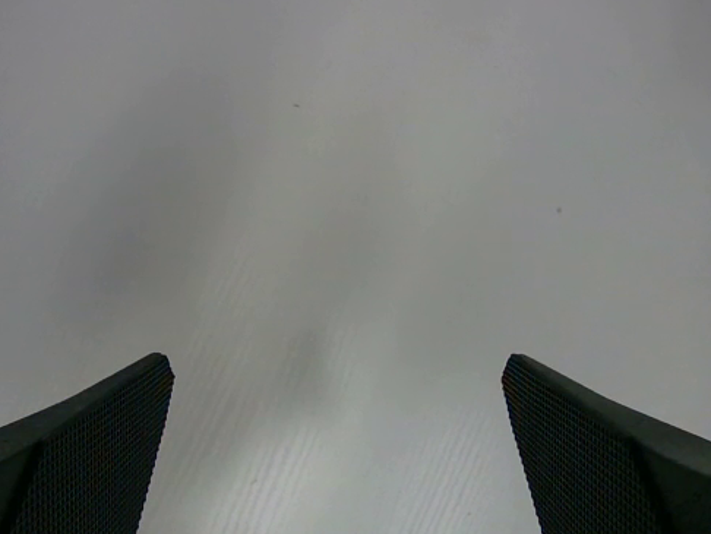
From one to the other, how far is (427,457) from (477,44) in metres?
0.254

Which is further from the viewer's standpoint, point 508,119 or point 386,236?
point 508,119

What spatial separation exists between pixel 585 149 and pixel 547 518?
30.1cm

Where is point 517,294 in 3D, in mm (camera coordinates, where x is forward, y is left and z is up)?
(351, -99, -17)

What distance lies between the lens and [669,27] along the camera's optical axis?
397 millimetres

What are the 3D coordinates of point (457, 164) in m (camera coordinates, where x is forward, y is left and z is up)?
(0.353, -0.062, 0.062)

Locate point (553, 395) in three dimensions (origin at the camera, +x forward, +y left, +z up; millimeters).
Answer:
(121, -42, -27)

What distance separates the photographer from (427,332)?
33.7 cm

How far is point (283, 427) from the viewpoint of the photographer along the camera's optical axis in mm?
314

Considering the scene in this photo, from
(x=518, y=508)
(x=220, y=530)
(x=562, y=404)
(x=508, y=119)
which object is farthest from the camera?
(x=508, y=119)

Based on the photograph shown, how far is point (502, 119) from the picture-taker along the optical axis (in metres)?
0.363

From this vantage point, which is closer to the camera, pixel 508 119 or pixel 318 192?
pixel 318 192

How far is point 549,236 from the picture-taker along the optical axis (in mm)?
360

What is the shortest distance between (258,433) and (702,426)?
11.25 inches

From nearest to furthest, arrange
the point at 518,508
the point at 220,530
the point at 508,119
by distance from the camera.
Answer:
the point at 220,530 < the point at 518,508 < the point at 508,119

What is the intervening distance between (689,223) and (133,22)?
36.5 cm

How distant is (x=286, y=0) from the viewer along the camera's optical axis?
0.344 m

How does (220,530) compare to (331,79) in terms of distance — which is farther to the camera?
(331,79)

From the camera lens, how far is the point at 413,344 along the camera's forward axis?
0.335 metres

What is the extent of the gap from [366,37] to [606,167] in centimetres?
17.3

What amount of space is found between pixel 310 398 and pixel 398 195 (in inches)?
5.07

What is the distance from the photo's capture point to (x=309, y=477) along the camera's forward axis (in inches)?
12.37

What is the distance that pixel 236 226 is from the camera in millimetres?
322
